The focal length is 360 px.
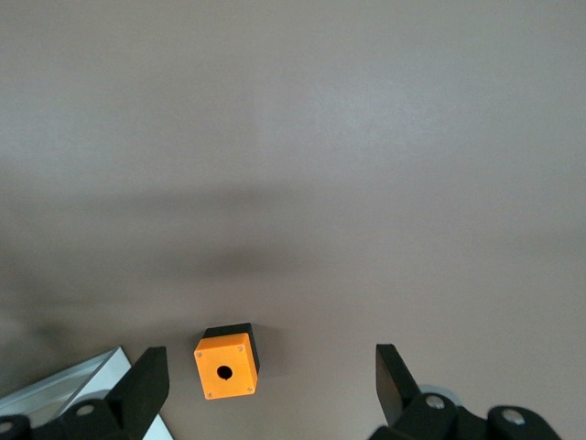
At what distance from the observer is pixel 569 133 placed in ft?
1.557

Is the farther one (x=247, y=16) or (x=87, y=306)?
(x=87, y=306)

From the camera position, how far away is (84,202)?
51.7cm

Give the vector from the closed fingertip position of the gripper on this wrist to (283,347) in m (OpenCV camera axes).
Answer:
(-0.008, 0.137, 0.388)

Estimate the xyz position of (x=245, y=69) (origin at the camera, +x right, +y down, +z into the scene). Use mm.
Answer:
(-66, -204, 474)

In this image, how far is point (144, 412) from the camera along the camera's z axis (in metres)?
0.129

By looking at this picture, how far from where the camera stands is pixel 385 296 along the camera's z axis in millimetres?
529

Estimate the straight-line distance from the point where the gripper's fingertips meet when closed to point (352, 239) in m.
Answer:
0.364

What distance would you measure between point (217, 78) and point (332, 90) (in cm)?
15.7

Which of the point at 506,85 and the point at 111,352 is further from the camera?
the point at 111,352

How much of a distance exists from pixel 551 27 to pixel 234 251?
1.690 ft

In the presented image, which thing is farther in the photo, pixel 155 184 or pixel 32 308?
pixel 32 308

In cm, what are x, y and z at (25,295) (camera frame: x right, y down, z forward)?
(-42.3, 11.6, 54.9)

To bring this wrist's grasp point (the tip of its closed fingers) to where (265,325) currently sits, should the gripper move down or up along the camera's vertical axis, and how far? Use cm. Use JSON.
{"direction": "down", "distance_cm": 10.1}

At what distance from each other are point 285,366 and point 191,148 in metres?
0.361

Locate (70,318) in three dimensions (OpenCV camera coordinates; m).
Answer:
(-0.356, 0.153, 0.554)

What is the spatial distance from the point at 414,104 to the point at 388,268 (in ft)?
0.757

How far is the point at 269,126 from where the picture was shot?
487 millimetres

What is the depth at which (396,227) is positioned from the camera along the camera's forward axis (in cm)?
50.8

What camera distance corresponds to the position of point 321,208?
1.662ft

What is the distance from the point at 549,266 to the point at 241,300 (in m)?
0.457

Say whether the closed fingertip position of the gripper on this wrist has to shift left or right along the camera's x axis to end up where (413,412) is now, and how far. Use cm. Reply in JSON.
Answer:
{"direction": "right", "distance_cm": 4.5}

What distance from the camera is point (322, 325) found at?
54.2cm

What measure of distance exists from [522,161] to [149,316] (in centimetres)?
59.0

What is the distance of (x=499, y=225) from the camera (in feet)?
1.647
